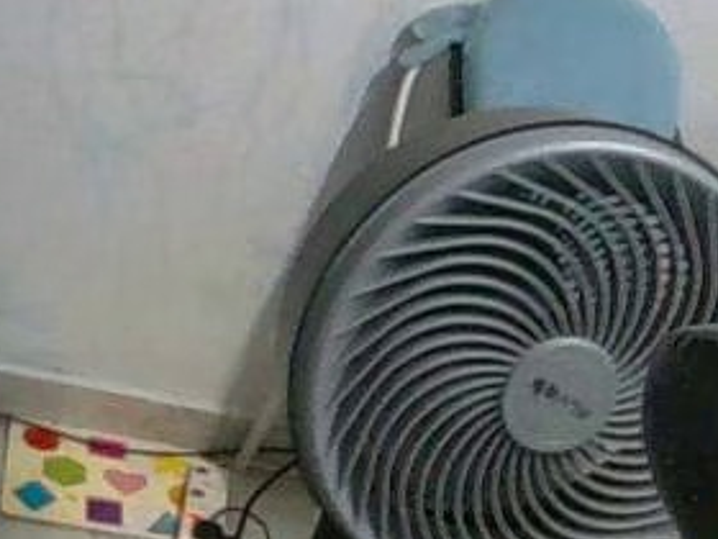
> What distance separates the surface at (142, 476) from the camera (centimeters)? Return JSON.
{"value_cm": 136.4}
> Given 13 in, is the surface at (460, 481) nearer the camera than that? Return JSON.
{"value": false}
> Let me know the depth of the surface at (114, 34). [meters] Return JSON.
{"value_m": 1.202}
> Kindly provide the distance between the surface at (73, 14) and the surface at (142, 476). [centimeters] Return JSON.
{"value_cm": 59.9}
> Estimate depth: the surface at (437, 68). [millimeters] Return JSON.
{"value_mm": 1249}
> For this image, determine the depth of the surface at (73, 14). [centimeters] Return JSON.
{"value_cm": 118.1}
